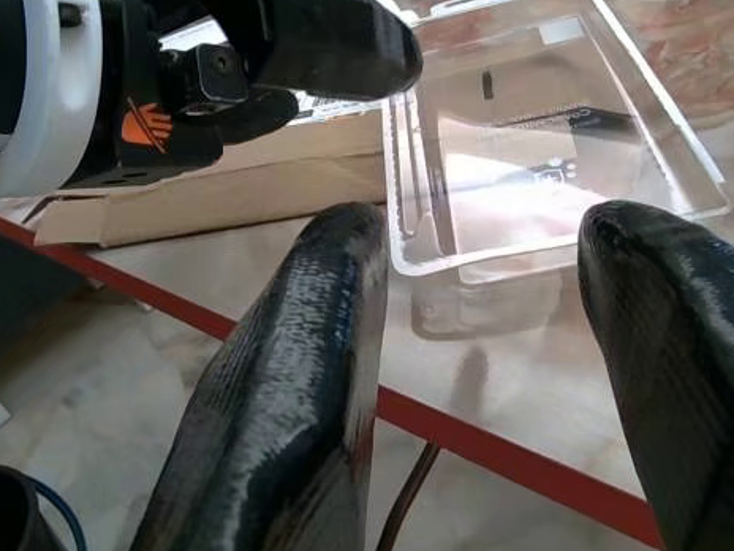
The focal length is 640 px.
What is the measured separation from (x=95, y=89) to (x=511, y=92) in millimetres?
227

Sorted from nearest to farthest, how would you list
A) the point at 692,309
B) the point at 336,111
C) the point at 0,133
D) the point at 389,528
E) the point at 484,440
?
1. the point at 692,309
2. the point at 0,133
3. the point at 484,440
4. the point at 336,111
5. the point at 389,528

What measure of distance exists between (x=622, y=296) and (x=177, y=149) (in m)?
0.096

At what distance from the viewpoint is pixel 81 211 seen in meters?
0.316

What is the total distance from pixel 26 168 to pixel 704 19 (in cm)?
36.8

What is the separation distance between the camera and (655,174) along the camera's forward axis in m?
0.232

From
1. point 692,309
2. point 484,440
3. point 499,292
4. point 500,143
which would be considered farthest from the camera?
point 500,143

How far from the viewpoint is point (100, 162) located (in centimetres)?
12.8

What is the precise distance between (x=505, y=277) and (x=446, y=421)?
6.0cm

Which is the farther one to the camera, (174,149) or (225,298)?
(225,298)

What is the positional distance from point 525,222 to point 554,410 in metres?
0.081

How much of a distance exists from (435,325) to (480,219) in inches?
2.00

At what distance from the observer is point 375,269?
79mm

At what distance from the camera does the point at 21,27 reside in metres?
0.110

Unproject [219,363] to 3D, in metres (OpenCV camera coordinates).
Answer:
(-0.014, 0.008, 0.064)

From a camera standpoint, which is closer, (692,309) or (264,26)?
(692,309)

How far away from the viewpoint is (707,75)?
297 millimetres

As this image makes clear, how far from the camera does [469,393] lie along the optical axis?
0.619 ft

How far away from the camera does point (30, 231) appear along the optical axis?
1.126 feet

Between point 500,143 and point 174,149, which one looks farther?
point 500,143

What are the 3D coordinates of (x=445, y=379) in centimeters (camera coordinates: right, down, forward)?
(2.4, 3.1, 19.5)

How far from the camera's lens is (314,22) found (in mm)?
137

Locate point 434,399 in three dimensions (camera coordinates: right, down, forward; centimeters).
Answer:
(2.0, 3.6, 19.0)
